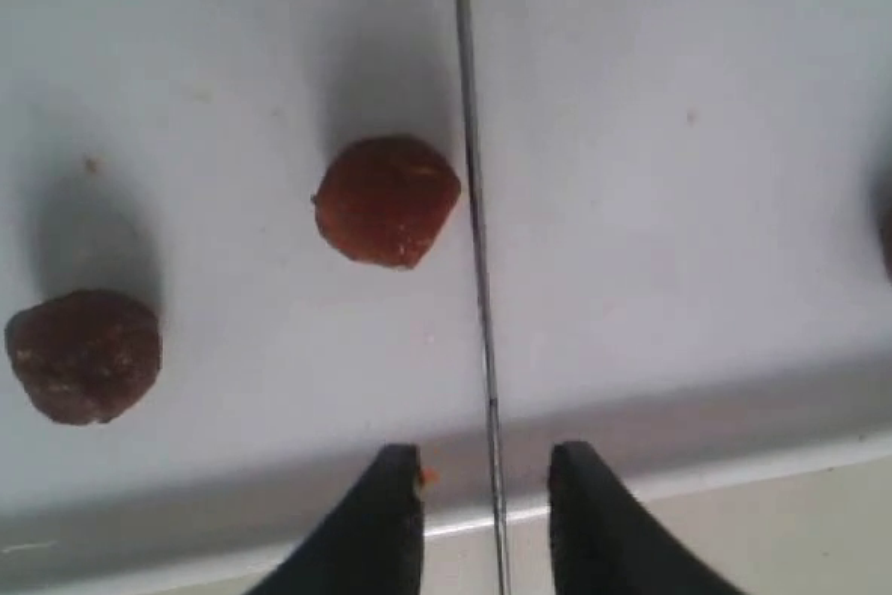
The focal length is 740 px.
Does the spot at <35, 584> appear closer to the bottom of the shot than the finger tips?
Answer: Yes
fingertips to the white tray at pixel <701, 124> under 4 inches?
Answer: Yes
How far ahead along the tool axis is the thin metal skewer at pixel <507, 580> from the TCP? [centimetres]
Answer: 3.6 centimetres
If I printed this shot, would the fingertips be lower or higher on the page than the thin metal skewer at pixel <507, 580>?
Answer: Higher
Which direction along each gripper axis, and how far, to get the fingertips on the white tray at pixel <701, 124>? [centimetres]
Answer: 4.3 centimetres to the right, 5.3 centimetres up and 4.9 centimetres forward
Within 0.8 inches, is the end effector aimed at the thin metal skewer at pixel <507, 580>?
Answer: No
